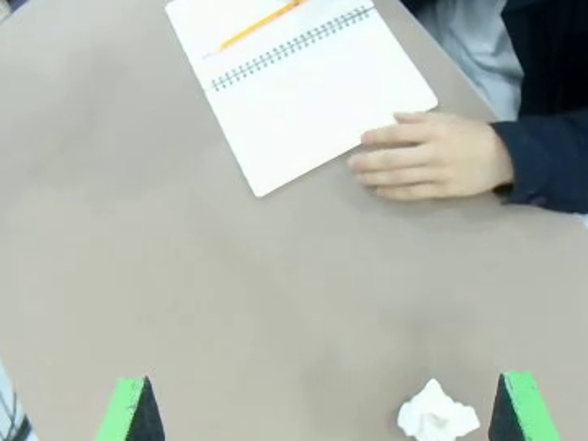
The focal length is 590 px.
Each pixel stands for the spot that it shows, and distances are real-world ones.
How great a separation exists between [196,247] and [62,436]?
0.250 metres

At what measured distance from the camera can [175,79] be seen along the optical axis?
0.660m

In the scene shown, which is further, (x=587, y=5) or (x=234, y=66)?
(x=234, y=66)

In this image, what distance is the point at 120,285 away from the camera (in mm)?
606

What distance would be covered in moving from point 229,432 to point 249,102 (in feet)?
1.114

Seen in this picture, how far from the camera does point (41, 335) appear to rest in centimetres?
60.8

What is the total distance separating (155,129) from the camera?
25.45 inches

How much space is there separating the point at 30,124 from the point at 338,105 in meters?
0.380

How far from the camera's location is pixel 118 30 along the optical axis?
69.7 centimetres

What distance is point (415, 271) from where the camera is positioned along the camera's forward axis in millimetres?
555

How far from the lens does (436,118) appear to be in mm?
537

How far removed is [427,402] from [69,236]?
416 mm

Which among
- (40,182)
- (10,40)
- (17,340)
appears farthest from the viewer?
(10,40)

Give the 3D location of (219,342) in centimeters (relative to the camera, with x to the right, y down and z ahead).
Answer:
(-7.4, 11.7, 57.1)

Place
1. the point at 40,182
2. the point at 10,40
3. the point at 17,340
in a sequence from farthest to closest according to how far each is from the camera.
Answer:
the point at 10,40, the point at 40,182, the point at 17,340

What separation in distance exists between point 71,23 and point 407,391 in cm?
60.5

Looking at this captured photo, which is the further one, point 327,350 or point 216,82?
point 216,82

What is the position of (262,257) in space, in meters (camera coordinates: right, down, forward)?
(-0.032, 0.036, 0.586)

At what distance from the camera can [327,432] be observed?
1.738ft

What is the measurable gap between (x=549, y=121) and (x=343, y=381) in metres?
0.316

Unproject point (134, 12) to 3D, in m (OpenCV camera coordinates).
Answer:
(-0.204, -0.259, 0.700)

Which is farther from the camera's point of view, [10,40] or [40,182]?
[10,40]

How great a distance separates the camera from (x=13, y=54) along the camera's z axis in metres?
0.724
